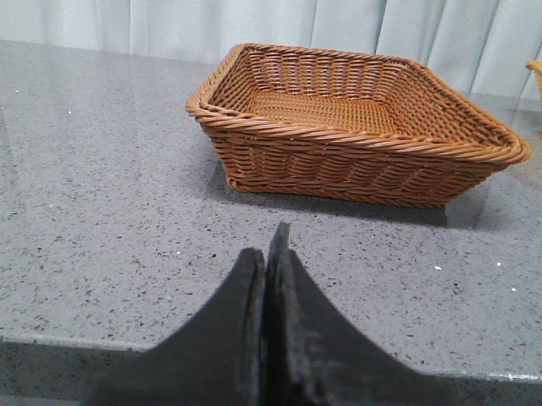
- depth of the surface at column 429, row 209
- Around 323 millimeters.
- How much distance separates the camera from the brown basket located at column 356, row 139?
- Approximately 263 millimeters.
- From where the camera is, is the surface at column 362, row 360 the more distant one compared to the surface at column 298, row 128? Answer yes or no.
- no
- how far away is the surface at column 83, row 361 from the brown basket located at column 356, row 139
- They're about 189 millimeters apart.
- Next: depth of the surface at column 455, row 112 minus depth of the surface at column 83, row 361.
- About 205 millimeters further away.
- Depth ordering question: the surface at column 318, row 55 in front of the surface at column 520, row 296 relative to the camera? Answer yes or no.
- no
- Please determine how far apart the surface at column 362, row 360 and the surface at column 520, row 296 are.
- The distance is about 223 millimeters.
